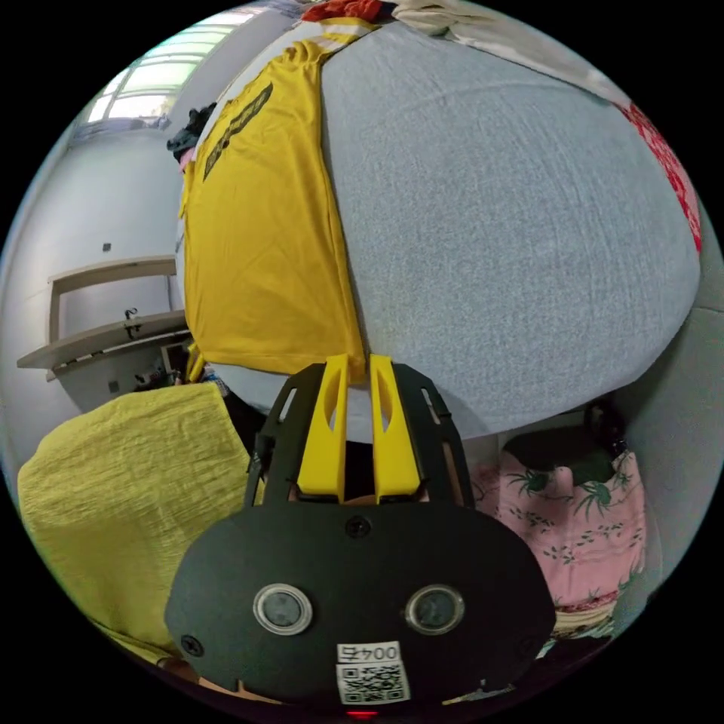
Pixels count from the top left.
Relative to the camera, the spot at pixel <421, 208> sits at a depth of 0.16 meters.
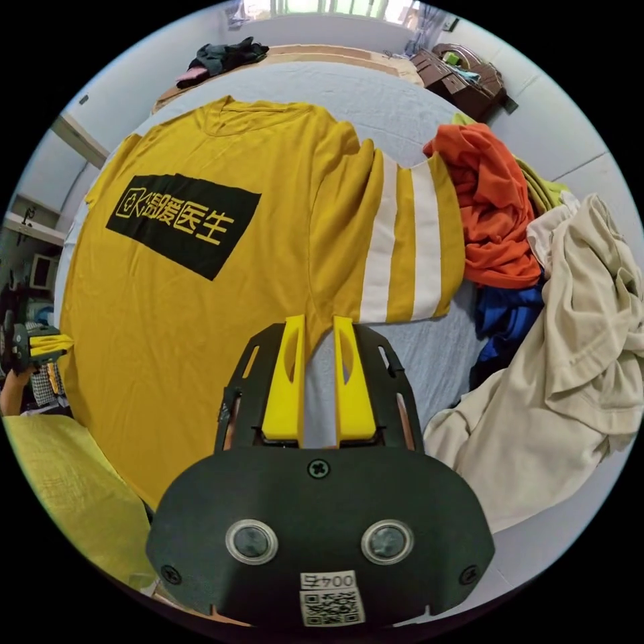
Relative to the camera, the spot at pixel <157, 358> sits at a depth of 0.21 meters.
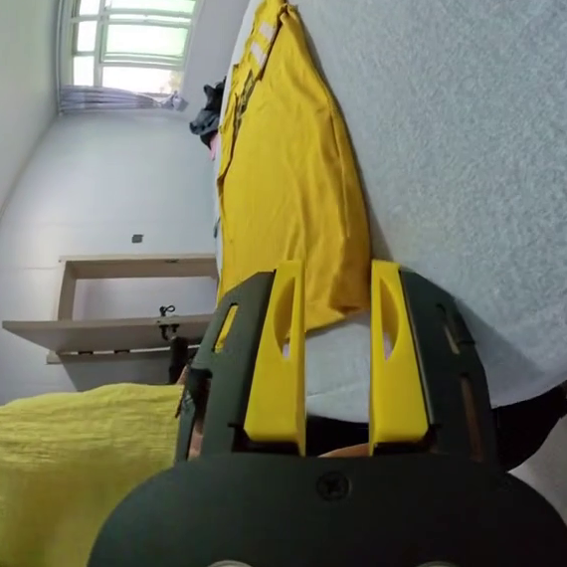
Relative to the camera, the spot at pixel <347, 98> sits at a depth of 0.24 meters.
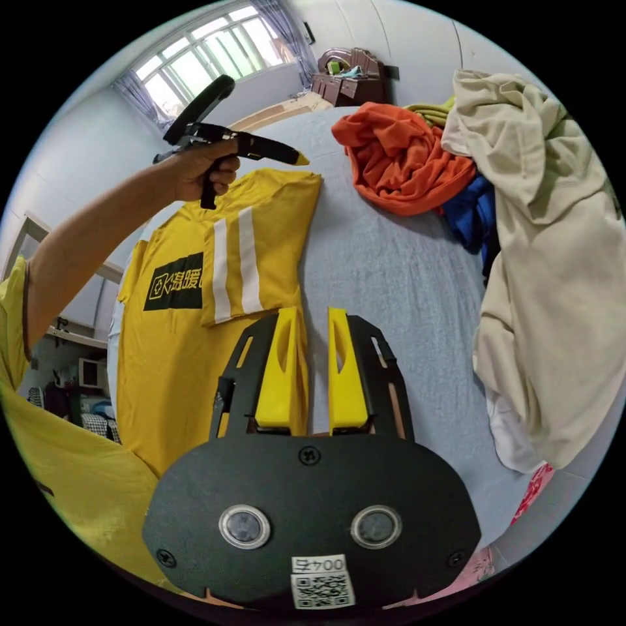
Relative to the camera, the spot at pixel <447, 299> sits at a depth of 0.21 meters.
